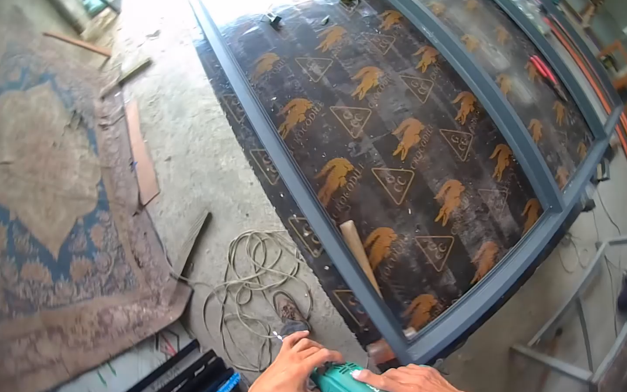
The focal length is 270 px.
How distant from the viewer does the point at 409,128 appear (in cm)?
55.4

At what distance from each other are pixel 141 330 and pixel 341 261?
1058 millimetres

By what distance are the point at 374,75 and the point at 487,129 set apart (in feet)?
1.032

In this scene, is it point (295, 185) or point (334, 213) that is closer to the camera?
point (295, 185)

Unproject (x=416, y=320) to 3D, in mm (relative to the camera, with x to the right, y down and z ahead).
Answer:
(209, 260, 482)

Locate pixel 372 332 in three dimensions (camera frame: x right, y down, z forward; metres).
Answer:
(0.114, 0.279, 0.486)

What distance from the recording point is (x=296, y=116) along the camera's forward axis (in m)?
0.565

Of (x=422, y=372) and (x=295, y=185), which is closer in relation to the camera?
(x=422, y=372)

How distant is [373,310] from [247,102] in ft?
1.393

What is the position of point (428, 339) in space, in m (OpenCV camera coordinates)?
(0.203, 0.262, 0.401)

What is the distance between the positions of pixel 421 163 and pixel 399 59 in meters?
0.285

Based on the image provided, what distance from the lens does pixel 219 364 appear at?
1155 mm

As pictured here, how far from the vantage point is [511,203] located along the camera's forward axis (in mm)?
521

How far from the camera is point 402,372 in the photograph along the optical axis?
0.304 metres

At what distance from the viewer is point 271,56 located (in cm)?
59.3

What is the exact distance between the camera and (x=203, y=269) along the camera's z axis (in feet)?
4.118

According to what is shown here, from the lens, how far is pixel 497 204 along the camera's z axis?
521 mm

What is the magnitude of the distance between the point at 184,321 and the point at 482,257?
140.4cm

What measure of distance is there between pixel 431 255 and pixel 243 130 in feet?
1.572

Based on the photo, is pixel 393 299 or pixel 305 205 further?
pixel 393 299

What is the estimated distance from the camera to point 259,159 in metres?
0.550

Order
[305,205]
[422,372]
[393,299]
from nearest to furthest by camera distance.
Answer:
[422,372] → [305,205] → [393,299]

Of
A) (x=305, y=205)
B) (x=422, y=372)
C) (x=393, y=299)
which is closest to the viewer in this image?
(x=422, y=372)
